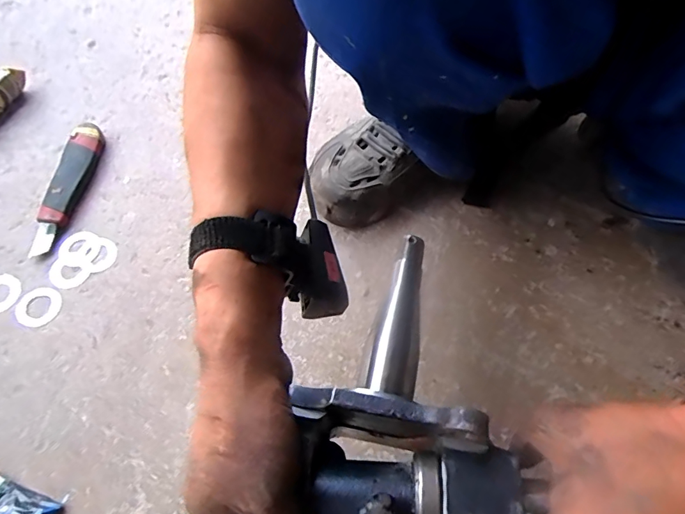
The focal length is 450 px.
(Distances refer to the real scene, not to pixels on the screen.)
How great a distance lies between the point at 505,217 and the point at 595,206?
0.111 m

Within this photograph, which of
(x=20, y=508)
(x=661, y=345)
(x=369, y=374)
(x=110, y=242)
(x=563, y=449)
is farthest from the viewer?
(x=110, y=242)

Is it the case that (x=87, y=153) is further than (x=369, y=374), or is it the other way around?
(x=87, y=153)

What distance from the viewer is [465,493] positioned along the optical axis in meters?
0.249

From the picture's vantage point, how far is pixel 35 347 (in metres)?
0.450

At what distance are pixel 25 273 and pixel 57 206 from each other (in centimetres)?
7.8

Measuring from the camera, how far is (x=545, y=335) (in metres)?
0.453

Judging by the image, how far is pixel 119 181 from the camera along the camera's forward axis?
0.533 m

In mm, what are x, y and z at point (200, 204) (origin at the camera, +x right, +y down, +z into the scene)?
(-89, -33, 286)

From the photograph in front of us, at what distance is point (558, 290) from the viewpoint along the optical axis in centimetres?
47.4

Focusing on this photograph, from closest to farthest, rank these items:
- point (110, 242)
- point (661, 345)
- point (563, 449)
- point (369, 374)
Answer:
point (563, 449)
point (369, 374)
point (661, 345)
point (110, 242)

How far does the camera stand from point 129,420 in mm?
419

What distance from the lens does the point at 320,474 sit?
0.270 meters

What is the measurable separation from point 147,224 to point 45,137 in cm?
19.6

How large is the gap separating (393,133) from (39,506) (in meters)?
0.473

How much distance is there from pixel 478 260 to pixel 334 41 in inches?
13.62

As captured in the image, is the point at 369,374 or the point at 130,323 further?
the point at 130,323

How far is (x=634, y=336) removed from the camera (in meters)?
0.449

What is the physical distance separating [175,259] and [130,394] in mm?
142

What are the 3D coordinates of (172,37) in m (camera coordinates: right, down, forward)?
(-0.243, -0.314, 0.651)

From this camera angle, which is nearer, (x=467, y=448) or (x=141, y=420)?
(x=467, y=448)

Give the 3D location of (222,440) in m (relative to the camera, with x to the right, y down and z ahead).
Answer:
(-0.063, 0.097, 0.240)

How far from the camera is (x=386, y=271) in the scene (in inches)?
19.19
